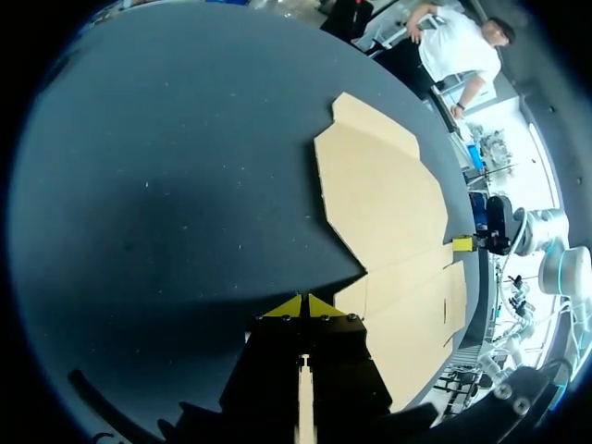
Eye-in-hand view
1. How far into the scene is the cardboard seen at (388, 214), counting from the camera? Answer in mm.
174 millimeters
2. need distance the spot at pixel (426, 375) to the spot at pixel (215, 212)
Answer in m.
0.348 meters
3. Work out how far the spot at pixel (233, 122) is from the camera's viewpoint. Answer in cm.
11.4 centimeters
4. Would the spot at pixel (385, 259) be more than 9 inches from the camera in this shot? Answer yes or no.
No
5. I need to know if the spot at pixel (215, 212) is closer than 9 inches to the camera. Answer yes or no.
Yes
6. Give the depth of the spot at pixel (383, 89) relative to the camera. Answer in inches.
10.6 inches
